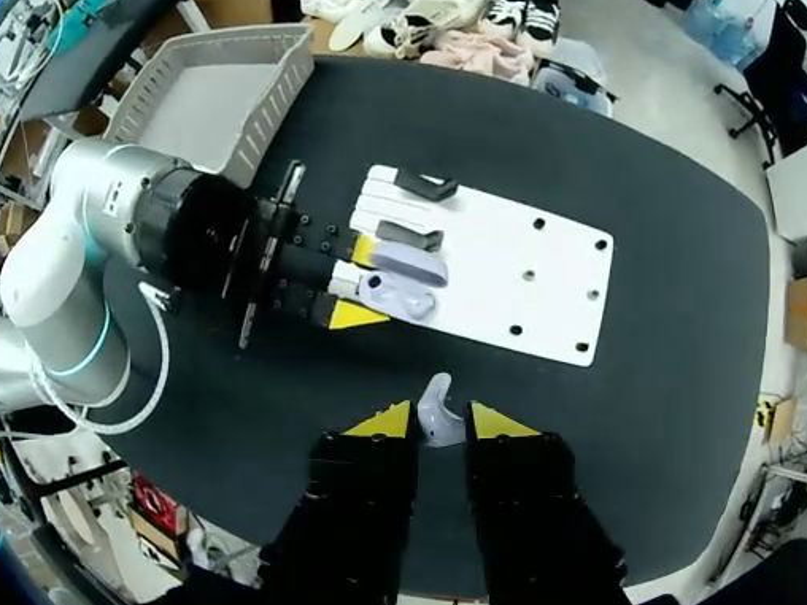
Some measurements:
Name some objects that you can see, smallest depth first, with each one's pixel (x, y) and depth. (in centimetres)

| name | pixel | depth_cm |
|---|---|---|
| black plastic part | [413, 183] | 34.1 |
| white board with holes | [525, 278] | 35.2 |
| grey plastic basket | [215, 100] | 38.9 |
| white sneaker | [402, 37] | 62.8 |

